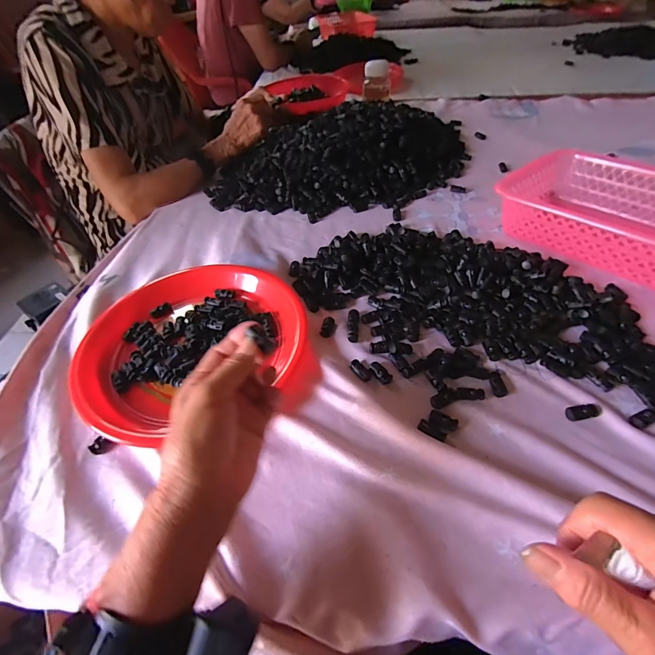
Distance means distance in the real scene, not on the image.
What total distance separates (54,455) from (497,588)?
1.317 feet

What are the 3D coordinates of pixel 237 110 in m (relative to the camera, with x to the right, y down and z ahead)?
(-0.176, -0.423, 0.692)

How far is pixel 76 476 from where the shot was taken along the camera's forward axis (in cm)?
32.9

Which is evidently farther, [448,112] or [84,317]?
[448,112]

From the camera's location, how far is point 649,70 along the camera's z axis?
1081mm

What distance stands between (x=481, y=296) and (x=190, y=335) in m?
0.364

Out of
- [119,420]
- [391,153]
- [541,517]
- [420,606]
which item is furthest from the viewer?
[391,153]

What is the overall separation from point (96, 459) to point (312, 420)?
0.689 ft

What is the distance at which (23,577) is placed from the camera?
10.89 inches

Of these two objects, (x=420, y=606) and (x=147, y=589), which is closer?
(x=147, y=589)

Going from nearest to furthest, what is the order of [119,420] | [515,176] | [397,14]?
[119,420] < [515,176] < [397,14]

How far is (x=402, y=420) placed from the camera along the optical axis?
35.1cm

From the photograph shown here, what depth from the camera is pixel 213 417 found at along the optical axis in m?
0.234

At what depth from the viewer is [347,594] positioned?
0.863ft

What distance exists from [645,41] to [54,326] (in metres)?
1.818

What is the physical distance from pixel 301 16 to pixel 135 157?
1560 millimetres

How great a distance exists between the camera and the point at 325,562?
0.914 ft

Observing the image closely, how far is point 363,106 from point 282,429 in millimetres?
639

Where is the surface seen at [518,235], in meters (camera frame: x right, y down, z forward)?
(0.288, -0.138, 0.535)

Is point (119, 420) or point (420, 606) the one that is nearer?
point (420, 606)

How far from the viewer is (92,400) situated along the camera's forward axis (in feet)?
1.202

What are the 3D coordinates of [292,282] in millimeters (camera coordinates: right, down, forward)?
(-50, -65, 504)

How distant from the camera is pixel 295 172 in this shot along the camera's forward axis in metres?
0.640
